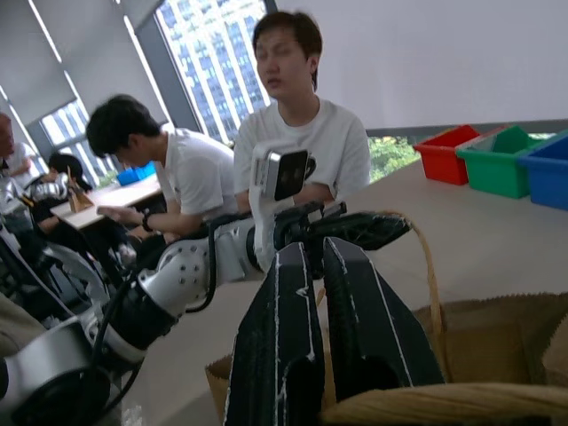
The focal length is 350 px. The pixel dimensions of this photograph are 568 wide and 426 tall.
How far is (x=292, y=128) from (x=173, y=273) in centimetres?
68.9

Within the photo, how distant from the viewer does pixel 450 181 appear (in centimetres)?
70.1

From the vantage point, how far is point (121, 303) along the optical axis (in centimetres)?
30.5

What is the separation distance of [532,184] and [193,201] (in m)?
0.93

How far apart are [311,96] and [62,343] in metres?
0.79

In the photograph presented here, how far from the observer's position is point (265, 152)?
30.0 centimetres

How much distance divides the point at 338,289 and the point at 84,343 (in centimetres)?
30.2

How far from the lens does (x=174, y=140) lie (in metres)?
1.15

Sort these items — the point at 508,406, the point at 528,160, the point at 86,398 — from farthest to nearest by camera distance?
1. the point at 528,160
2. the point at 86,398
3. the point at 508,406

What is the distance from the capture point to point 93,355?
0.954 ft

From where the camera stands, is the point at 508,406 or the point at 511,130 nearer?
the point at 508,406

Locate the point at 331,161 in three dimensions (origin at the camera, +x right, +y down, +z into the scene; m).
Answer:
(0.138, -0.136, 0.935)

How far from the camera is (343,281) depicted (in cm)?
7.4

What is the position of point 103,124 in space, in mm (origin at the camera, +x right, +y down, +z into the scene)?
(-527, -263, 1032)

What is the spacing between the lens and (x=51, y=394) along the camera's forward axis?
0.26 meters

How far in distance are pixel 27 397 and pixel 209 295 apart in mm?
154

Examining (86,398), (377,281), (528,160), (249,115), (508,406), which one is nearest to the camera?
(508,406)

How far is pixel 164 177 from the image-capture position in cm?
124.4

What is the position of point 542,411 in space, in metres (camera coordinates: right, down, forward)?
(0.041, 0.031, 0.053)

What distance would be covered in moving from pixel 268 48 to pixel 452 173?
51.1 centimetres

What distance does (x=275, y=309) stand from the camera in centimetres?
6.7

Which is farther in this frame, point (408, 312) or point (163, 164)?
point (163, 164)

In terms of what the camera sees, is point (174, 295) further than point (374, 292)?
Yes
